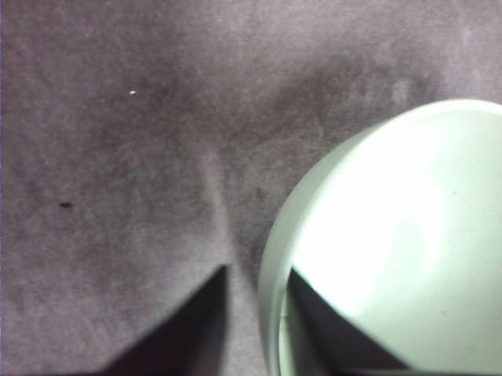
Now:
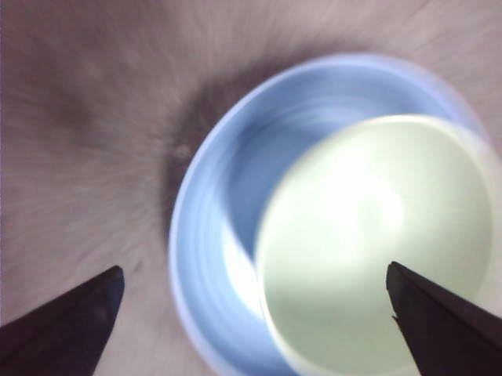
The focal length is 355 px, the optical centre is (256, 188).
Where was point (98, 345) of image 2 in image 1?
on the gripper
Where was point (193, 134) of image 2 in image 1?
out of view
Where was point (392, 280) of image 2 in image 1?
on the gripper
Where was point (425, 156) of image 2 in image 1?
out of view
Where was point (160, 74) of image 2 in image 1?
out of view
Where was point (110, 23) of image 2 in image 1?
out of view
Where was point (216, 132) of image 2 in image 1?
out of view
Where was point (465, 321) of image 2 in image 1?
on the gripper
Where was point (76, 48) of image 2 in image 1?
out of view
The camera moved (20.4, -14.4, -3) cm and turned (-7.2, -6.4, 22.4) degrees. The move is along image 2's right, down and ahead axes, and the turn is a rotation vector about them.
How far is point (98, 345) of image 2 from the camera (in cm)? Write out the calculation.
Same point in image 1: it moves with the camera, so can't triangulate
Depth by eye ≈ 10.7 cm
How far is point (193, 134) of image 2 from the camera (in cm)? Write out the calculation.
Same point in image 1: out of view, so can't triangulate
Depth by eye ≈ 20.2 cm
